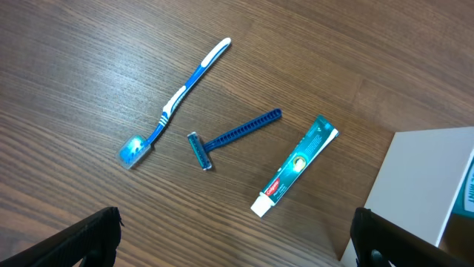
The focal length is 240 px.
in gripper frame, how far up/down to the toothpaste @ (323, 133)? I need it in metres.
Go 0.057 metres down.
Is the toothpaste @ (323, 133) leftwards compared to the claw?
No
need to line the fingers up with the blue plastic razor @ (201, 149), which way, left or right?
Going by the photo, left.
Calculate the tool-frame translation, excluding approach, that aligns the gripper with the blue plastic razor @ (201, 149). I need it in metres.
Move 0.039 metres left and 0.061 metres down.
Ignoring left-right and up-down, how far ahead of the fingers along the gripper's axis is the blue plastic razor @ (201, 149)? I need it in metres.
Something like 0.162 metres.
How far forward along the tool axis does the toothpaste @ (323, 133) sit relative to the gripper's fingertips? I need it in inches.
7.7 inches more.
